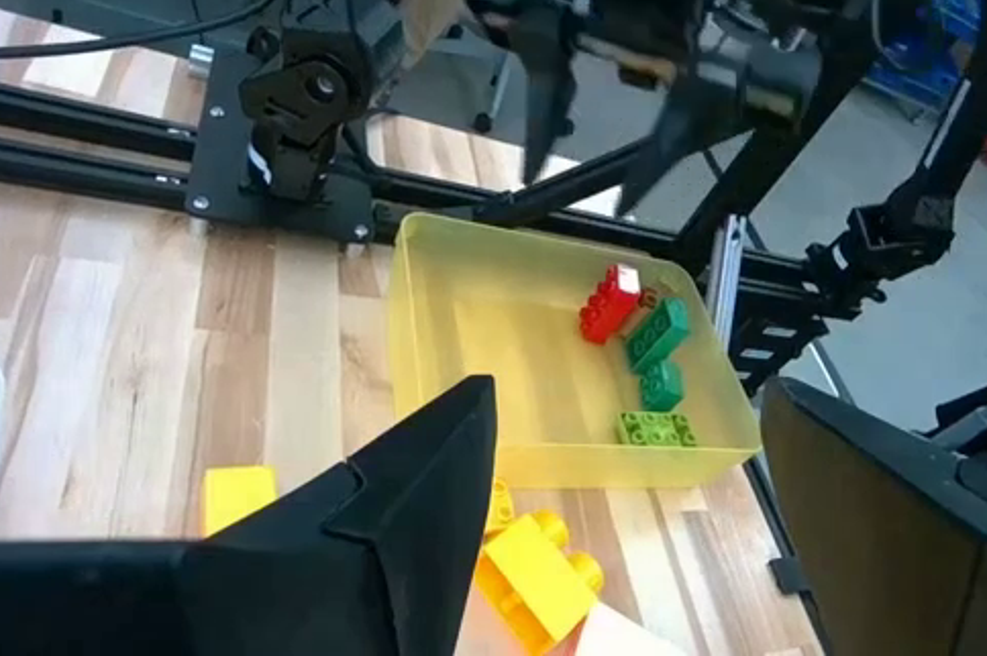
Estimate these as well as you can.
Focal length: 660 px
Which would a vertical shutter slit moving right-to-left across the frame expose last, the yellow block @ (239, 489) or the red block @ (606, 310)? The yellow block.
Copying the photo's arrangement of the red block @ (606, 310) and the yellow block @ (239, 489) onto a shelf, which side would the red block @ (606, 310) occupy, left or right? Right.
